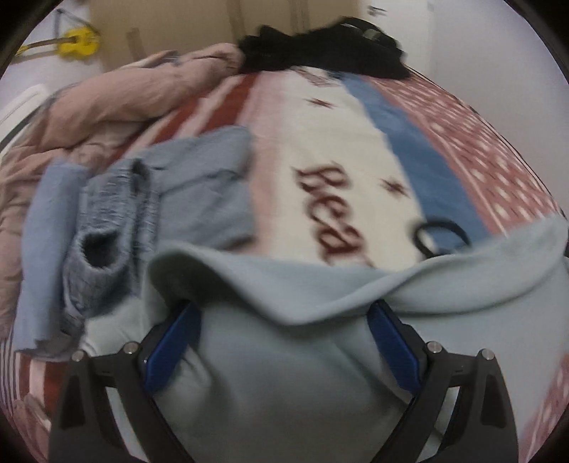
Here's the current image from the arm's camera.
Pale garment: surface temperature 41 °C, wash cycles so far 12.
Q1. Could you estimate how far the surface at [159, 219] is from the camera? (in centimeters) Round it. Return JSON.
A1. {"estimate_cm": 18}

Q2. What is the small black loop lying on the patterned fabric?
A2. It looks like a black hair tie or elastic band.

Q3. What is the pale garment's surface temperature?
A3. 41 °C

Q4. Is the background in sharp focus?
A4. No, it's soft and blurry.

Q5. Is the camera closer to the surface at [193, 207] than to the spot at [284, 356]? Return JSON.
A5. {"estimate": false}

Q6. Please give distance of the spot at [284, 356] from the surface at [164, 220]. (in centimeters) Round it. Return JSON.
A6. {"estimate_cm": 15}

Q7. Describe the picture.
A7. Two dark gripper fingers reach toward a pale blue-green garment on a patterned bedspread, with more clothes piled around it.

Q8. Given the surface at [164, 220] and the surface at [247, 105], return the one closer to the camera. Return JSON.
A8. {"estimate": "surface at [164, 220]"}

